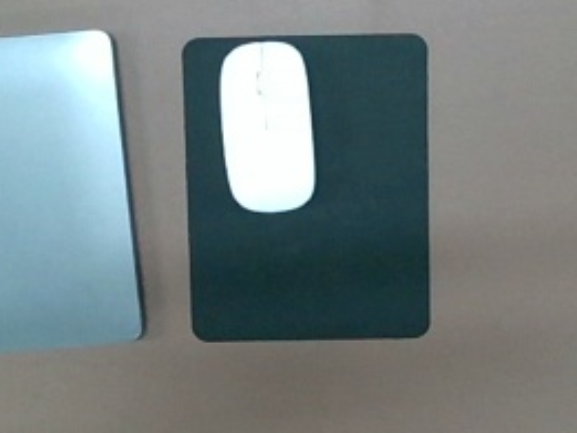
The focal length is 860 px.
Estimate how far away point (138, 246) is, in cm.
58.3
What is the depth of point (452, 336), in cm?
59.0
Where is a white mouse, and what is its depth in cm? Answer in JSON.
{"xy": [268, 135], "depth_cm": 56.2}
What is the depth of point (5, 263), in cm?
57.7
